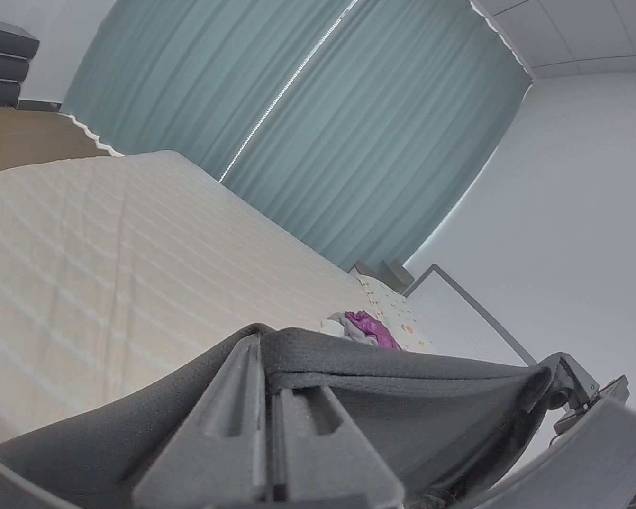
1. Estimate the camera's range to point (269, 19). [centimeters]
It's 119.7 centimeters away.
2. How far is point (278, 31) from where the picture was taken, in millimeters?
Depth: 1247 millimeters.
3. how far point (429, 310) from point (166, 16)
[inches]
~112.3 inches
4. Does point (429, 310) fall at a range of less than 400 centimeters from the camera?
yes
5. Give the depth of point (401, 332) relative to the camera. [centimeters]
The camera is 128.8 centimeters from point (401, 332).
